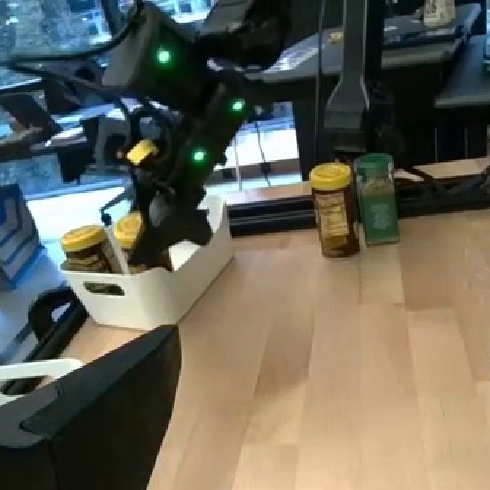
> Give me the direct distance from the yellow-lidded spice jar located at x=330, y=175 to the green-lidded jar located at x=375, y=162.
About 5.5 cm
> How much is the width of the yellow-lidded spice jar located at x=330, y=175?
About 4.9 cm
> From this photo, how wide is the green-lidded jar located at x=375, y=162?
About 4.3 cm
